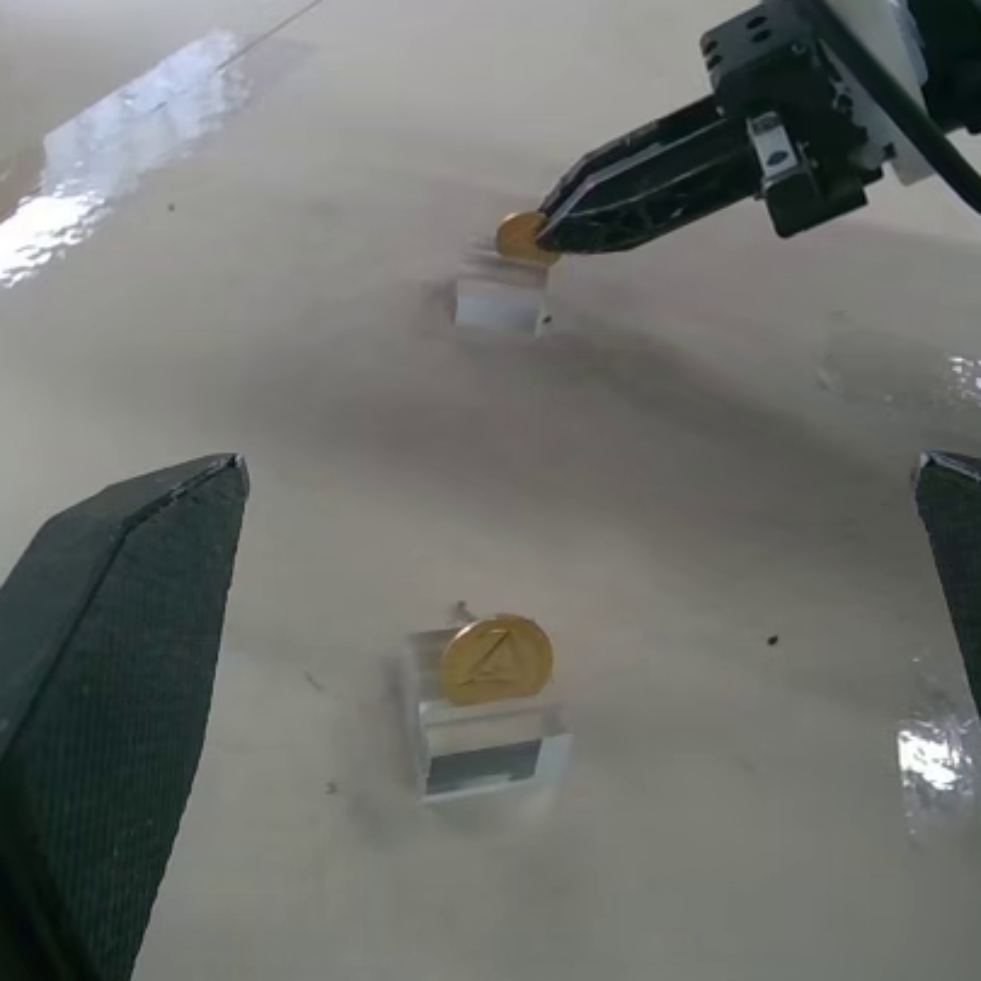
<question>Does the gold coin at (497, 660) measure less than 50 millimeters from side to side? (Y/N)</question>
<answer>Y.</answer>
<question>The gold coin at (497, 660) — depth, in millimeters? Roughly is fine. Use a full sentence.</question>
<answer>The camera is separated from the gold coin at (497, 660) by 196 millimeters.</answer>
